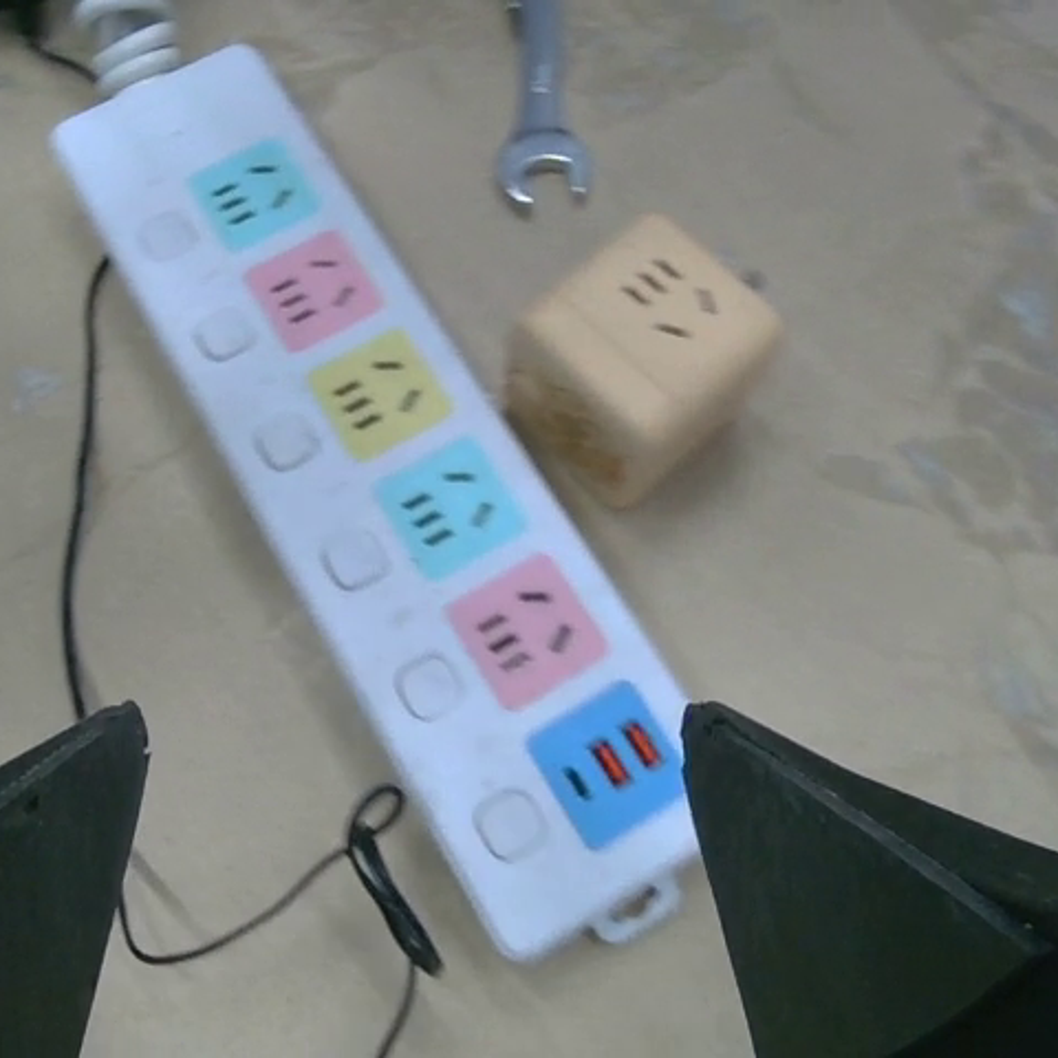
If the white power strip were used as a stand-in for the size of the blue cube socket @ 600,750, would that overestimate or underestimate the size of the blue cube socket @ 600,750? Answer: overestimate
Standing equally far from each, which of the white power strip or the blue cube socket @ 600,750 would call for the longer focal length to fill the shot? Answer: the blue cube socket
